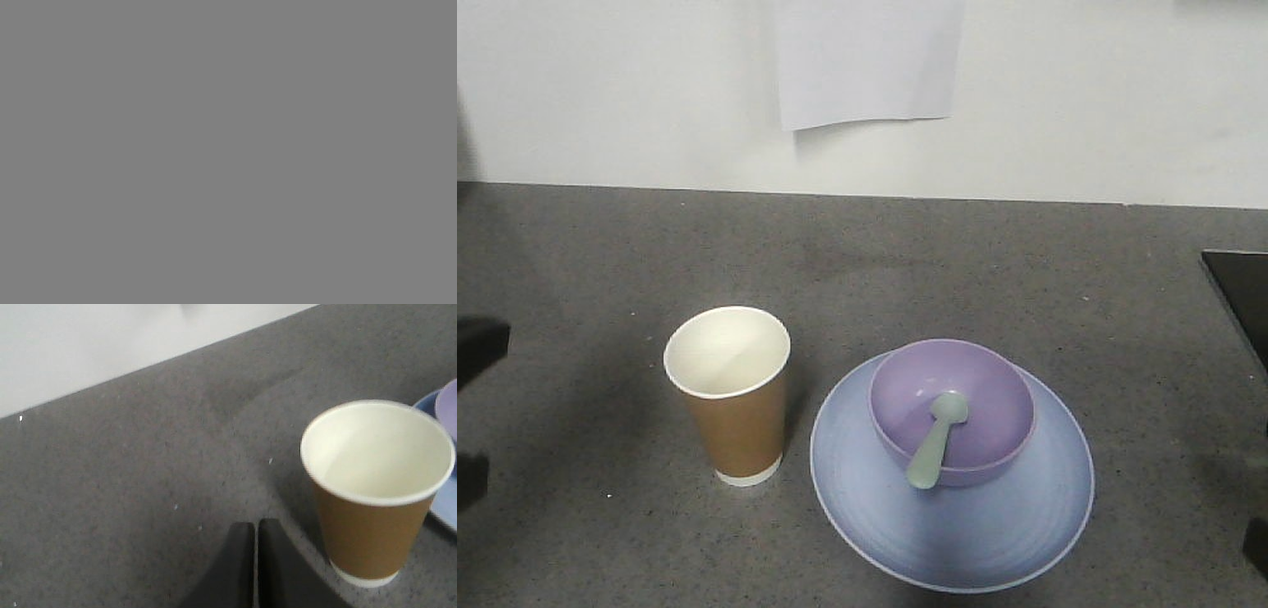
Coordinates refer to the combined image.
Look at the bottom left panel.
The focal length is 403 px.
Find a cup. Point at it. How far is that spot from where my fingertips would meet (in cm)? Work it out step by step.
Where the fingertips would meet: pixel (257, 543), depth ≈ 12.0 cm
Cup: pixel (373, 488), depth ≈ 29.4 cm
Forward = object depth − fingertip depth = 29.4 − 12.0 = 17.4 cm
Right of the fingertips ≈ 8.4 cm
Down from the fingertips ≈ 0.3 cm
Straight-line distance = √(forward² + right² + down²) = √(17.4² + 8.4² + 0.3²) = 19.3 cm
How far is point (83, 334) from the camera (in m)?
0.522
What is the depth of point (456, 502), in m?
0.328
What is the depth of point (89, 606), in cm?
32.5
